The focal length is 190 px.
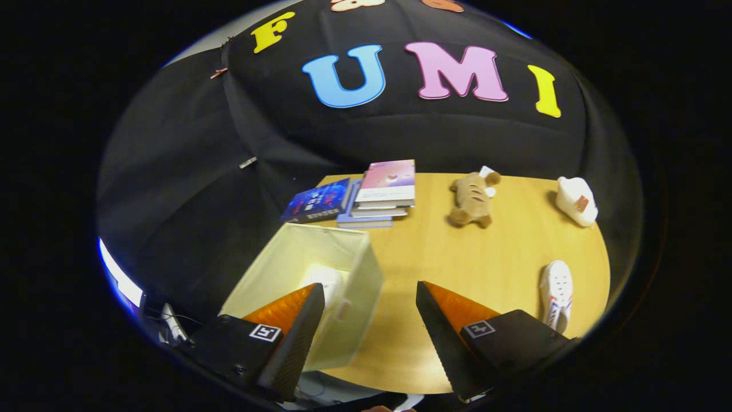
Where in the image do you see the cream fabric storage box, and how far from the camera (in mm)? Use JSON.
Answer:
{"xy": [354, 269], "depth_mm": 258}

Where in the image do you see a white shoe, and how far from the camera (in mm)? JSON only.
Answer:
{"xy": [325, 279], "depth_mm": 422}

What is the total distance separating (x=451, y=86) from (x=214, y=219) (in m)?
1.221

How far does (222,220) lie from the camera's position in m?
0.724

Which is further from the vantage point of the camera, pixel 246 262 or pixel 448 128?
pixel 246 262

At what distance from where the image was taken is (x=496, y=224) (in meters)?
0.451

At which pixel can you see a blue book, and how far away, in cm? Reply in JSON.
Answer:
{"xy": [317, 199], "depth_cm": 64.7}

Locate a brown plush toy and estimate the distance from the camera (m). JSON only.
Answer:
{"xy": [473, 197], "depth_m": 0.464}

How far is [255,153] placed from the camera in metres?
0.866

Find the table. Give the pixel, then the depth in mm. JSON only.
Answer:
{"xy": [458, 257], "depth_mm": 407}

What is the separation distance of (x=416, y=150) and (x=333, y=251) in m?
0.592

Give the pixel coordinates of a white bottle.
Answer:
[576, 199]

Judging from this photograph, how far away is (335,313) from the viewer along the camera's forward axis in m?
0.207

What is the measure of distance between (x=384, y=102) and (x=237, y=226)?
3.184ft

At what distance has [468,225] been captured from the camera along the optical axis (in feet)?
1.572

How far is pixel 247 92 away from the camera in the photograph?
616 millimetres

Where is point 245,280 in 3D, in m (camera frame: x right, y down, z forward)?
(-0.229, 0.140, 0.263)

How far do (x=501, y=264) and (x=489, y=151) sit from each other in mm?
548

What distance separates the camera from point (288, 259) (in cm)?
37.5

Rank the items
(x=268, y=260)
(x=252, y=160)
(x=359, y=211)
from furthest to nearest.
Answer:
(x=252, y=160) → (x=359, y=211) → (x=268, y=260)

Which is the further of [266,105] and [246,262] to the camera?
[246,262]

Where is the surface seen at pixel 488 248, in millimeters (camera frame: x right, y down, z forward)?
(293, 102, 399)

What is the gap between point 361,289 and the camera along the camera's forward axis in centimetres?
27.9
